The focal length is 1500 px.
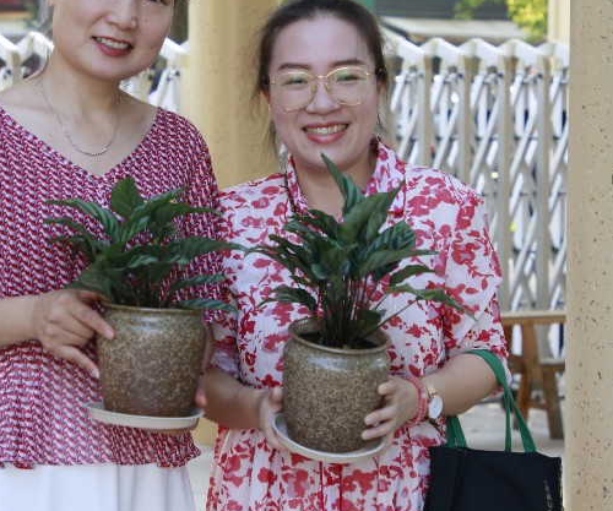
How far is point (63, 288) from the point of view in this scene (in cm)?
243

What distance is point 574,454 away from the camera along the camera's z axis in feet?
10.9

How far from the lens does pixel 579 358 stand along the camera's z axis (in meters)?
3.29

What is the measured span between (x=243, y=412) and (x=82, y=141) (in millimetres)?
560

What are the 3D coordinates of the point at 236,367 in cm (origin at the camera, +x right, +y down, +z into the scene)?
(-13, 21, 282)

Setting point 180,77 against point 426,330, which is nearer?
point 426,330

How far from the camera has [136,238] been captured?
2437mm

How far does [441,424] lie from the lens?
110 inches

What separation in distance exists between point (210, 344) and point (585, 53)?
3.60 ft

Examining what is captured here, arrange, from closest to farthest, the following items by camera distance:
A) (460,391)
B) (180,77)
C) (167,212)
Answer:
(167,212), (460,391), (180,77)

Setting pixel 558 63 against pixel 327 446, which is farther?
pixel 558 63

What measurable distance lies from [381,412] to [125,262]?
1.58 ft

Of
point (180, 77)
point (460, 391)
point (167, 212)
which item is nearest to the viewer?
point (167, 212)

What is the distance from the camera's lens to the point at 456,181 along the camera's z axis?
9.16 feet

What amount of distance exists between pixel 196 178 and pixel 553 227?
7025 millimetres

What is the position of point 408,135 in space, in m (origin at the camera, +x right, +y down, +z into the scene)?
(0.60, -0.70, 8.78)

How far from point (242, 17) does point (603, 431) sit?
15.9 feet

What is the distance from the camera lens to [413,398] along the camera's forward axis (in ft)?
8.33

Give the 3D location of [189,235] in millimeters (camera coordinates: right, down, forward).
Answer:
(-204, -34, 2615)

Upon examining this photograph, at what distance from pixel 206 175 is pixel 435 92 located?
6.33 metres

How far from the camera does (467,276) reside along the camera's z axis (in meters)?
2.76

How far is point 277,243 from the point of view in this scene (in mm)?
2524

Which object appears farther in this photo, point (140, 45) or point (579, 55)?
point (579, 55)
